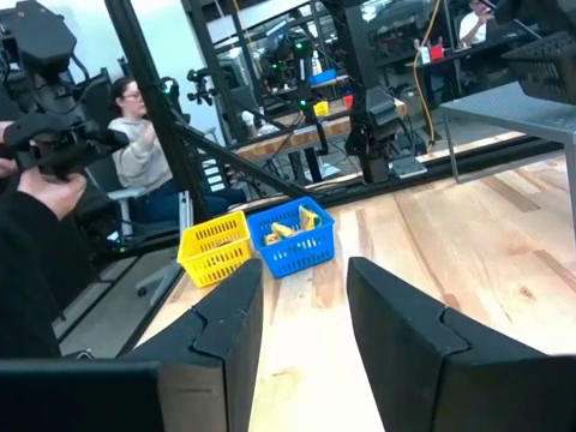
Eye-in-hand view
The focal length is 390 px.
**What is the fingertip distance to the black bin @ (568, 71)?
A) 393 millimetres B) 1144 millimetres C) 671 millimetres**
A

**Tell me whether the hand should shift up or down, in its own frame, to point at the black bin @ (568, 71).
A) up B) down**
A

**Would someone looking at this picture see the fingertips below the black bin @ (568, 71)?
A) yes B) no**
A

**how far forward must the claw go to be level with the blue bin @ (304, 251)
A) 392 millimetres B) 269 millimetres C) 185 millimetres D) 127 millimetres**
A

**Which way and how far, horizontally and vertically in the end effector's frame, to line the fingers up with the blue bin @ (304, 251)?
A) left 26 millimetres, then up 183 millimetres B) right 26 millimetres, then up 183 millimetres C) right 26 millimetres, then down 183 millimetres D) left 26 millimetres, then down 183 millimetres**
C

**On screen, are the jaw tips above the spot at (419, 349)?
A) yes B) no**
A

